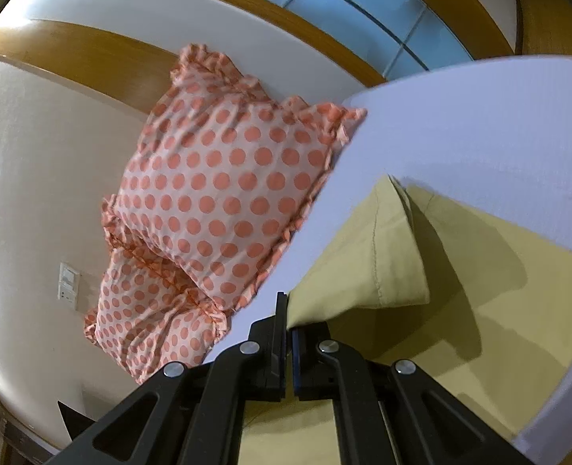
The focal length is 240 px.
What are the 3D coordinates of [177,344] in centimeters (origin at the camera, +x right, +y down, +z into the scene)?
(-26.0, 26.5, 49.8)

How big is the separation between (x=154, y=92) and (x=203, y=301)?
0.542m

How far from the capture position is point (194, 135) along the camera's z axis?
380 millimetres

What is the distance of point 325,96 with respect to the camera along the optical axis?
0.541 m

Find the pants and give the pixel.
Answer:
(369, 257)

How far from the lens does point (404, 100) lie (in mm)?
267

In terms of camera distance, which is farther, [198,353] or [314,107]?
[198,353]

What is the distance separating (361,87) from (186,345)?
768mm

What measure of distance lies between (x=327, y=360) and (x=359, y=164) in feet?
0.914

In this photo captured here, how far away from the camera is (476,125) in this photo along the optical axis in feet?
0.484

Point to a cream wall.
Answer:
(31, 177)

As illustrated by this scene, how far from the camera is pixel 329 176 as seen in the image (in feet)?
1.204

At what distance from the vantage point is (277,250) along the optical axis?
1.320ft

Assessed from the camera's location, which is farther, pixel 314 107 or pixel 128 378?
pixel 128 378

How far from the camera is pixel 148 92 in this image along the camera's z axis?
45.3 cm

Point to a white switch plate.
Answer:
(68, 281)

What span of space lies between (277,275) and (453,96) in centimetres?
33.6

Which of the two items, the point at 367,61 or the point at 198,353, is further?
the point at 367,61

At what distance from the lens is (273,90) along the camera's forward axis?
51.6 cm

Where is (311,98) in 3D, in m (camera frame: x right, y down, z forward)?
(0.063, -0.331, 0.538)
